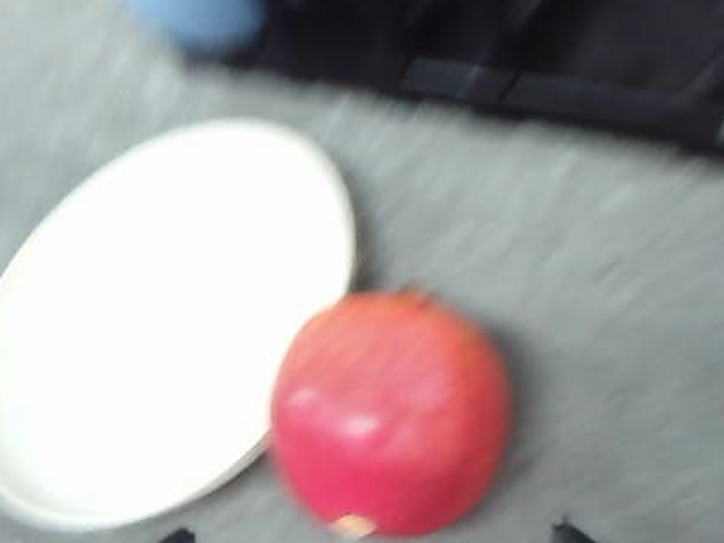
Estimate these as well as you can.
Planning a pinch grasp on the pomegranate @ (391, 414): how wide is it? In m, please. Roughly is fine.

0.08 m, roughly.

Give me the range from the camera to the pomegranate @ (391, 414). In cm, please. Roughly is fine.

It's 23 cm away.

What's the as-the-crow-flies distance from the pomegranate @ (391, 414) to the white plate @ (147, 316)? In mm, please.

~202 mm

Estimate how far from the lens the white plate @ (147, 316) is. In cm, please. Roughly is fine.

Roughly 40 cm from the viewpoint.

